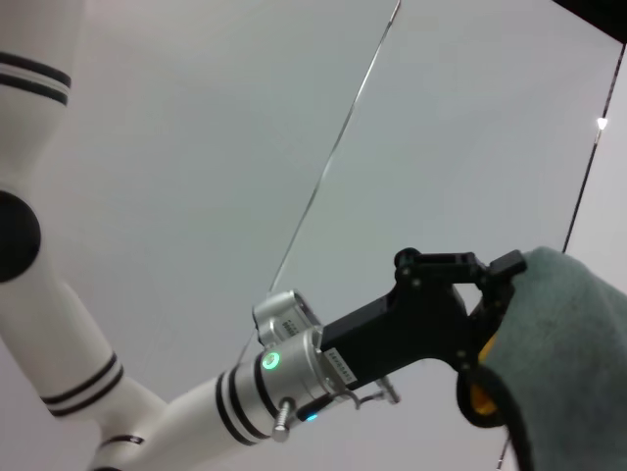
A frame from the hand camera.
### Which is closest to the camera between the point at (306, 366) and the point at (196, 88)?
It looks like the point at (306, 366) is nearer.

### I want to know how far the point at (306, 366) is from the point at (352, 253). Use mm. A rough figure will do.
About 403 millimeters, straight-line.

### If I'm looking through this camera, how far away is the point at (127, 42)? Use mm. A rough figure will do.
Estimated at 802 millimeters.

